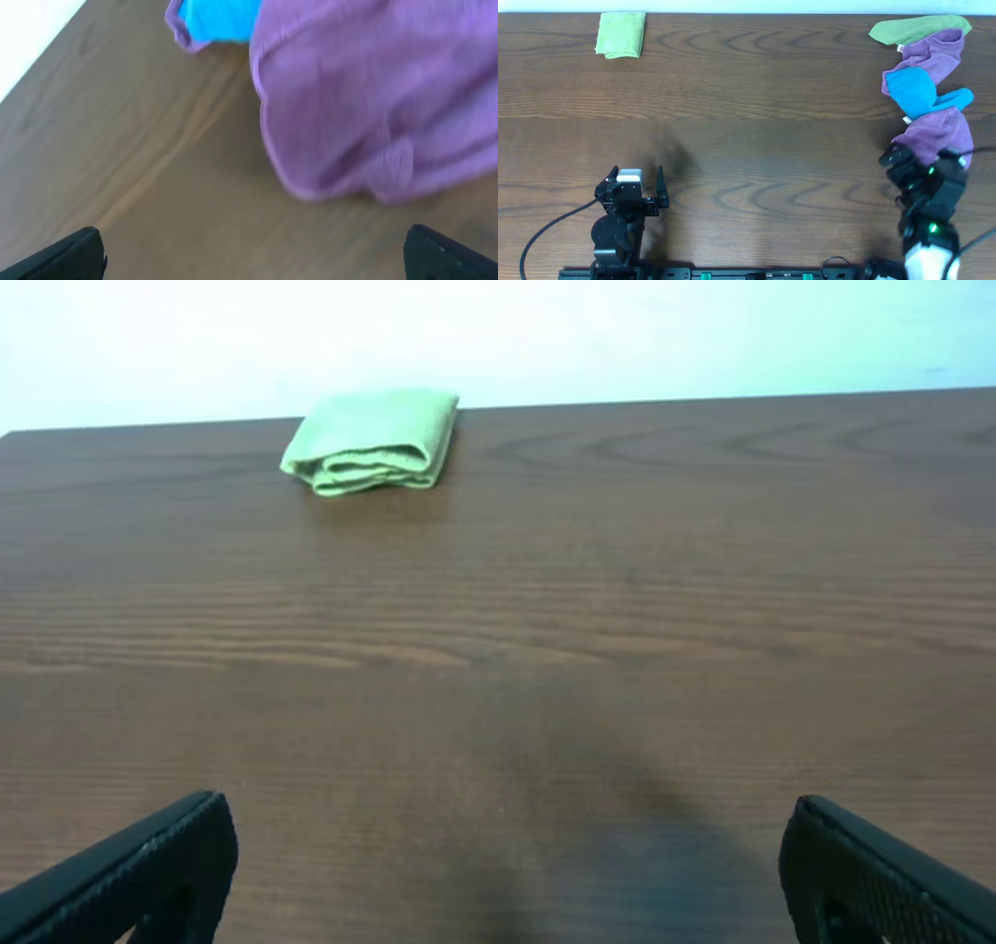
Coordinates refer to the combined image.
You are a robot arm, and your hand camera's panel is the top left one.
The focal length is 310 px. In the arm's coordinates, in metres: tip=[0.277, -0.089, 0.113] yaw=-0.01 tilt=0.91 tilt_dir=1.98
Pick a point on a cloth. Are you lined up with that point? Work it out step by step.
Cloth: at (396, 90)
Going straight down, the gripper lands at: (340, 255)
Gap right in the image ≈ 0.049 m
Gap up in the image ≈ 0.095 m
Image right, in the arm's axes = (cos(yaw), sin(yaw)) = (cos(-0.01), sin(-0.01)) = (1.000, -0.010)
Image up, in the arm's axes = (-sin(yaw), cos(yaw)) = (0.010, 1.000)
Move = gap right * image right + gap up * image up = 0.049 * (1.000, -0.010) + 0.095 * (0.010, 1.000) = (0.050, 0.095) m
New position = tip + move = (0.277, -0.089) + (0.050, 0.095) = (0.327, 0.006) m
Length of the move = sqrt(0.050^2 + 0.095^2) = 0.107 m
Lined up (within 0.02 m)? 0.107 >= 0.02, so no
